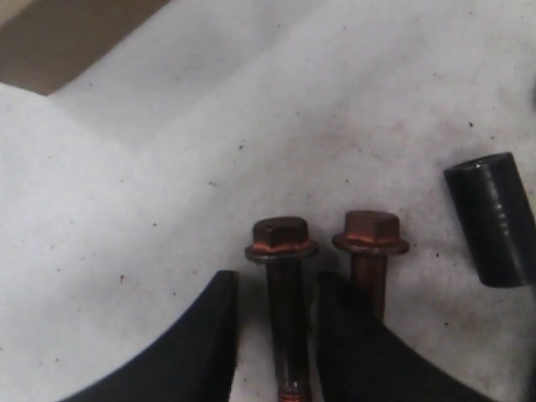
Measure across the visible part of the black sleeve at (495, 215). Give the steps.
Actual size ≈ 3.4 cm
Edge pixels: (476, 159), (519, 285)
Apparent size = √((519 - 476)² + (285 - 159)²) = 133 px
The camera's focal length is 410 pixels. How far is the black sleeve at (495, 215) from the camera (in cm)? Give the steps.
Distance from the camera = focal length · actual size / apparent size = 410 · 3.4 / 133 = 10.5 cm
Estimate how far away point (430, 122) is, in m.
0.122
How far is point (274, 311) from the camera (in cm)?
11.3
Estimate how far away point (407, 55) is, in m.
0.122
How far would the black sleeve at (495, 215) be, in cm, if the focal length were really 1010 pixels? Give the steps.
Distance from the camera = focal length · actual size / apparent size = 1010 · 3.4 / 133 = 25.8 cm
